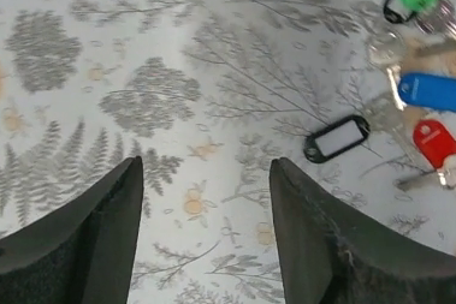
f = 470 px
quick one: in the image, would the red key at <431, 137> go down or up to get to the blue tag at <428, 90>?
up
In the robot's view, is the red key at <431, 137> narrower than 0.009 m?
No.
